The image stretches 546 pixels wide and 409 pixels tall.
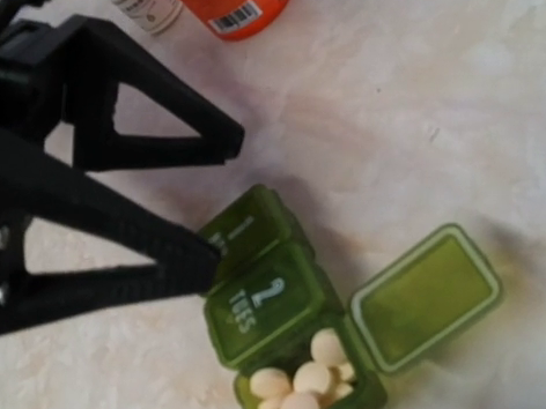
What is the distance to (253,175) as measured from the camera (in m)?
0.250

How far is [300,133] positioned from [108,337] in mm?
124

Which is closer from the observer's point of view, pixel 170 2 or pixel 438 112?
pixel 438 112

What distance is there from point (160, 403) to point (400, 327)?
0.357 ft

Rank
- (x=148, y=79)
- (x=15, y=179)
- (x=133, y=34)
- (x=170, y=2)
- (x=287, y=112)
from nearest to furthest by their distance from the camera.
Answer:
(x=15, y=179), (x=148, y=79), (x=287, y=112), (x=170, y=2), (x=133, y=34)

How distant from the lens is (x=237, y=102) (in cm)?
28.2

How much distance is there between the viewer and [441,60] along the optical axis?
22.0 centimetres

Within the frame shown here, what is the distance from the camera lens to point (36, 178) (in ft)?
0.481

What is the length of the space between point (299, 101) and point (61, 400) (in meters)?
0.173

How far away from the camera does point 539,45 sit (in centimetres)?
19.7

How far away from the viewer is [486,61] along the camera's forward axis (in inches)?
8.15

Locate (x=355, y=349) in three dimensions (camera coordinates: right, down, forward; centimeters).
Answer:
(2.3, 4.0, 16.0)

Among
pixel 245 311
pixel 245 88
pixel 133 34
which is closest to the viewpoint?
pixel 245 311

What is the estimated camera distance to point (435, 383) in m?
0.163

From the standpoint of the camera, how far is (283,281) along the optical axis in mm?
181

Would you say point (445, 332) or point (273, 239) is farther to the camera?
point (273, 239)

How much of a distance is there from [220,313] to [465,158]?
0.316 ft

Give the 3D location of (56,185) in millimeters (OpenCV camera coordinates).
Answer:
(-57, -5, 149)

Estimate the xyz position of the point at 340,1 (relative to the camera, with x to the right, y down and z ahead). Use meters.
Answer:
(0.033, -0.097, 0.274)

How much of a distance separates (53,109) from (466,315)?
168mm

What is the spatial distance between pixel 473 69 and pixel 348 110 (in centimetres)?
5.2

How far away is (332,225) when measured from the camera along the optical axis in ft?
0.697

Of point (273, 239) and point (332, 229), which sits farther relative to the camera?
point (332, 229)
